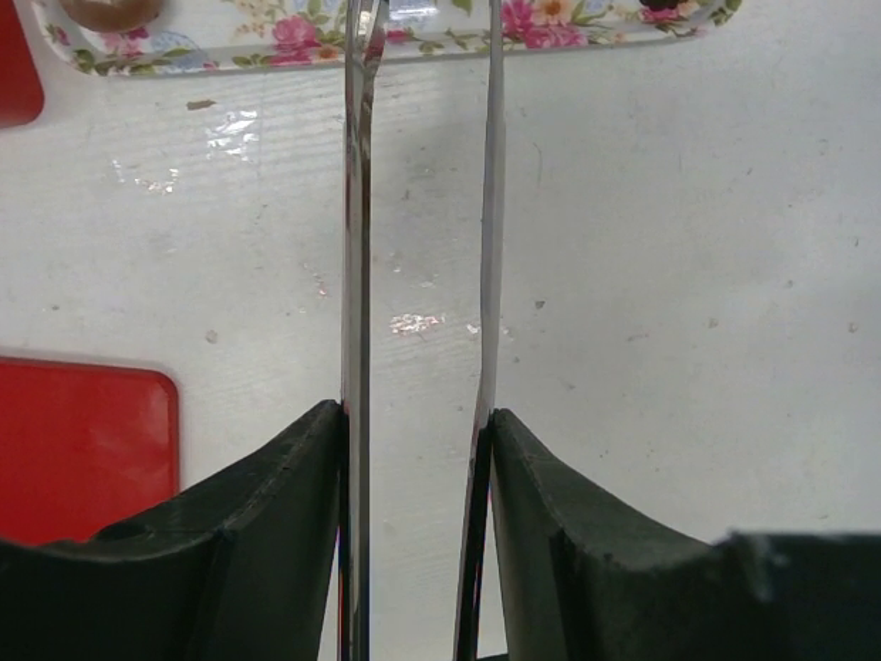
gripper to the tray @ [212, 34]: go left or go right?
a) left b) right
a

Determine the axial distance between the fingertips and the tray @ [212, 34].
a) 10 cm b) 6 cm c) 3 cm d) 19 cm
d

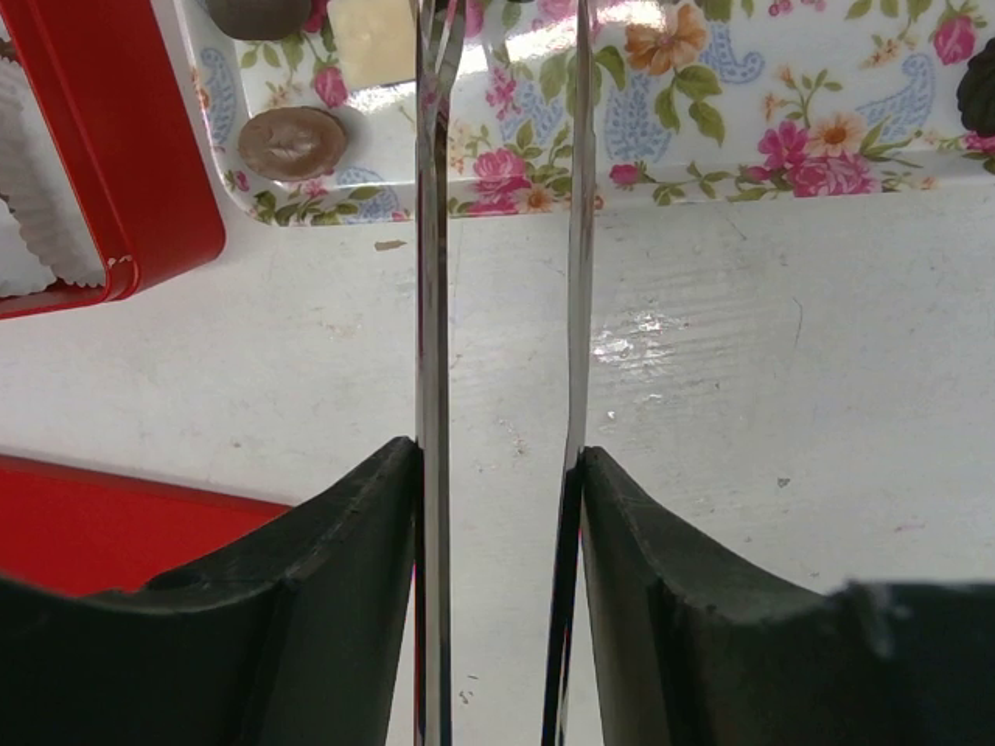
gripper to the chocolate @ [294, 139]: go left or go right?
a) left b) right
a

Determine the axial distance between the fingertips and the red box @ [92, 53].
a) 13 cm b) 27 cm c) 122 cm d) 57 cm
a

